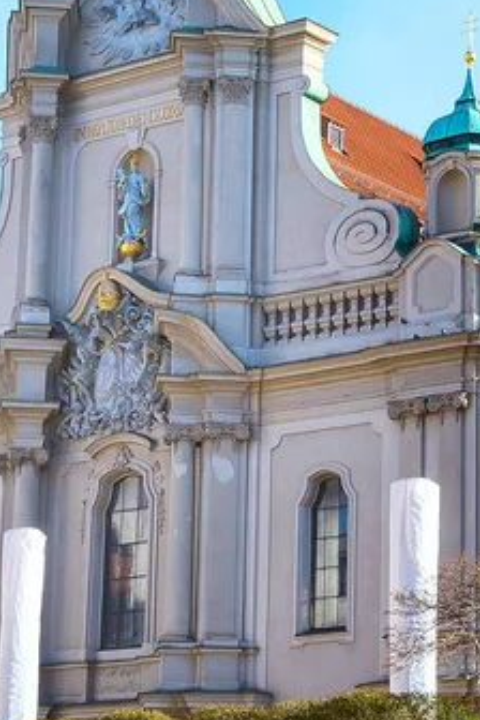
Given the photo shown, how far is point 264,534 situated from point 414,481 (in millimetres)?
7465

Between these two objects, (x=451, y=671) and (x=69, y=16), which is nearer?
(x=451, y=671)

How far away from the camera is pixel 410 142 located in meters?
52.5

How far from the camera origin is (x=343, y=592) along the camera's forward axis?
41379mm

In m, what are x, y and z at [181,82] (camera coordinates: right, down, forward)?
(-1.14, -5.37, 45.02)

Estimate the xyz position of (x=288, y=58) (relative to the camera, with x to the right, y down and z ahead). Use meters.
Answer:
(0.92, -5.76, 44.52)

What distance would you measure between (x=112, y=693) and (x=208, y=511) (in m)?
4.07

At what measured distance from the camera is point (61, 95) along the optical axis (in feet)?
156

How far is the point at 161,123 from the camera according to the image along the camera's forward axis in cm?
4586

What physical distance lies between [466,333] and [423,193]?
9.78m

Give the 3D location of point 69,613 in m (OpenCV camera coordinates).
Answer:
(-3.29, 4.91, 44.91)

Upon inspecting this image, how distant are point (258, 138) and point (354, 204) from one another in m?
2.87

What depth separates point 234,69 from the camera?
146ft

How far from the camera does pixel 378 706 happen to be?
102ft

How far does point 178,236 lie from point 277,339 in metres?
3.15

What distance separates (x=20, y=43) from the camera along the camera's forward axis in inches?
1904

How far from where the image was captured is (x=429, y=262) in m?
40.7

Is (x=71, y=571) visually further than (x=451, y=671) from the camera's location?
Yes

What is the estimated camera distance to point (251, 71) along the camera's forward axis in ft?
146

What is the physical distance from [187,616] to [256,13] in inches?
456
